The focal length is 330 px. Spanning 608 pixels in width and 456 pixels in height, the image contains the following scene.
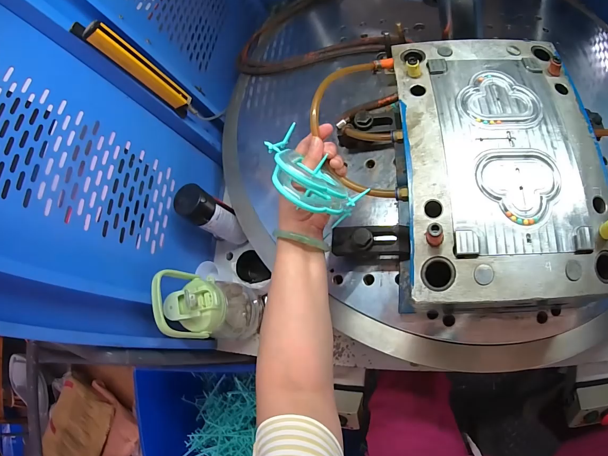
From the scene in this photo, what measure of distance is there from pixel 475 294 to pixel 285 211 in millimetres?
246

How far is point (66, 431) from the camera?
1261 mm

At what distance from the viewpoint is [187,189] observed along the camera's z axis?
1.856 ft

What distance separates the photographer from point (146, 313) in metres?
0.492

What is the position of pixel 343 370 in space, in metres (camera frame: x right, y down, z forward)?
(0.084, 0.298, 0.635)

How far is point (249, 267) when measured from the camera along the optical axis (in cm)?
67.2

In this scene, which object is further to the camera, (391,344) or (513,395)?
(513,395)

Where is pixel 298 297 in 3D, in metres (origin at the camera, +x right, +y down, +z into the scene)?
(-0.006, 0.081, 0.379)

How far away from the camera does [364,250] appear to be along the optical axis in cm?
45.7

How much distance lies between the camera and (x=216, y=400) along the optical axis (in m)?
0.986

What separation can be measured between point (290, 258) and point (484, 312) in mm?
293

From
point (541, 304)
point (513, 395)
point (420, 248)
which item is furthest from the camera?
point (513, 395)

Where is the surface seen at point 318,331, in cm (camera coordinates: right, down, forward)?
(1.8, 12.2, 37.1)

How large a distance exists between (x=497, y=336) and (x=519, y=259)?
200 mm

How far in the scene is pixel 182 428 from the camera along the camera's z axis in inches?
37.63

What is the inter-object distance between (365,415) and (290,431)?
0.385 meters

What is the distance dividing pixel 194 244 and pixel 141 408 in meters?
0.716

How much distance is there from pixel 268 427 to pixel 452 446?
418mm

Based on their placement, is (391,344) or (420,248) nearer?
(420,248)

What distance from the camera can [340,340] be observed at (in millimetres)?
586

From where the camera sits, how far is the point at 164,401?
38.70 inches

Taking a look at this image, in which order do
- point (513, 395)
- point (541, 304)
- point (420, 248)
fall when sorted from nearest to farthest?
point (420, 248) < point (541, 304) < point (513, 395)
